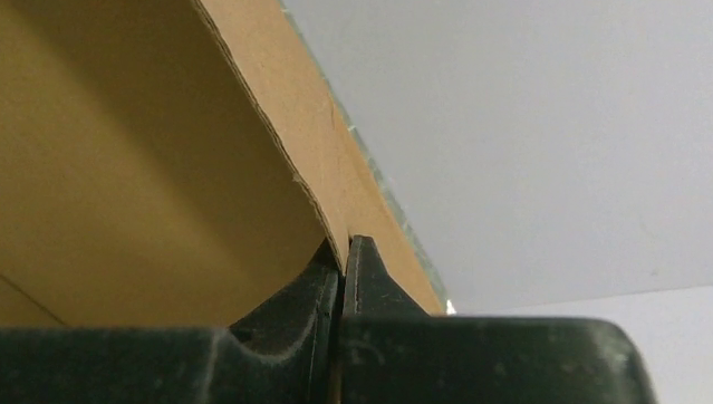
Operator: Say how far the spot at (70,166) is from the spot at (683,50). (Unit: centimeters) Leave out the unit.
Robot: 50.5
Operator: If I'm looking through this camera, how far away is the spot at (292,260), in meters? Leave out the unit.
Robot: 0.216
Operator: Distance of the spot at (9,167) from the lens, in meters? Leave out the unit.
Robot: 0.211
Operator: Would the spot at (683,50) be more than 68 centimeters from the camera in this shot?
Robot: no
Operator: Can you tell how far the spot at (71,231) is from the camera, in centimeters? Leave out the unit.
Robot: 23.0
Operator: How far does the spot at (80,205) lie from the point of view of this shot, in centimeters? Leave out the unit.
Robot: 22.2
